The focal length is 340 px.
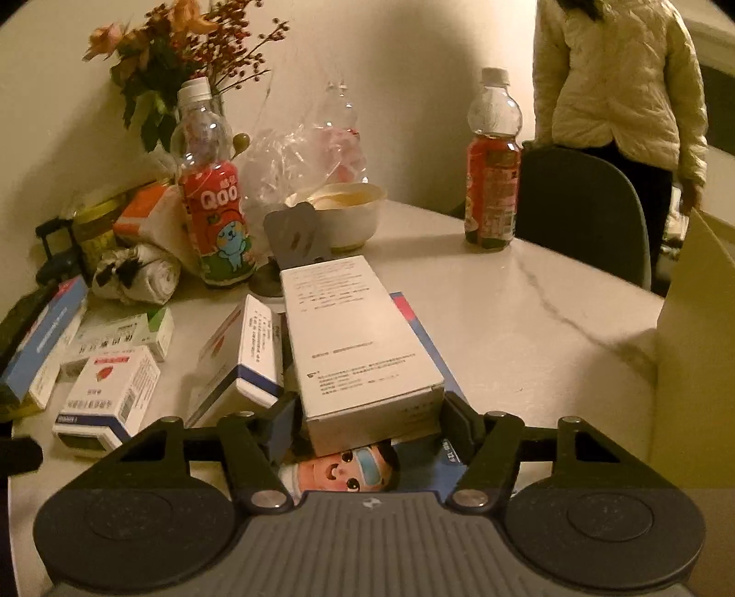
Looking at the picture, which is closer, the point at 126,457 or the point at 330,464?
the point at 126,457

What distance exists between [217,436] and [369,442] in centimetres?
8.0

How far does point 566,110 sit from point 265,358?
0.80 meters

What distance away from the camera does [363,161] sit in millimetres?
432

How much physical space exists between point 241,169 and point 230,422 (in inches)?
12.03

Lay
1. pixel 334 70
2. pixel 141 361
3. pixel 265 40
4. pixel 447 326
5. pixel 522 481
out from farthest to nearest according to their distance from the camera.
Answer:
pixel 334 70 → pixel 265 40 → pixel 447 326 → pixel 141 361 → pixel 522 481

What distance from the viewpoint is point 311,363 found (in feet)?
0.46

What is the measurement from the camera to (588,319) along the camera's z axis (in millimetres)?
248

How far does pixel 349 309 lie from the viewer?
0.17 metres

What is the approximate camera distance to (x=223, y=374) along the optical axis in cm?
15.4

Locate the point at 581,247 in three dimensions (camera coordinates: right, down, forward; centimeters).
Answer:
(41.0, -13.7, 57.2)

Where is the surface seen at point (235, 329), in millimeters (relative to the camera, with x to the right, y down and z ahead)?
(-74, 6, 177)

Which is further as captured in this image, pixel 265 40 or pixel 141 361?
pixel 265 40

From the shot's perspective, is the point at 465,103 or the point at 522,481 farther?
the point at 465,103

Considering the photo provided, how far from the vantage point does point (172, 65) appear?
0.26 m

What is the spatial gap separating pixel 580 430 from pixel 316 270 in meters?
0.17

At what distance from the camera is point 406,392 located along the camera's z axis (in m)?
0.12

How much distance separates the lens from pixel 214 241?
0.932 feet

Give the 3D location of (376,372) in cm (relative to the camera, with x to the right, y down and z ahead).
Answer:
(0.2, 2.1, 13.2)

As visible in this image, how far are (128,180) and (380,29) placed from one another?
0.57 metres

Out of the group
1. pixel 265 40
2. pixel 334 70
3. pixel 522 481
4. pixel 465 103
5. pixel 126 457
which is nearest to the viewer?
pixel 126 457

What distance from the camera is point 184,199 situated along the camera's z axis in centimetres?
26.0

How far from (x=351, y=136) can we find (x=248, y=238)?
20.0cm
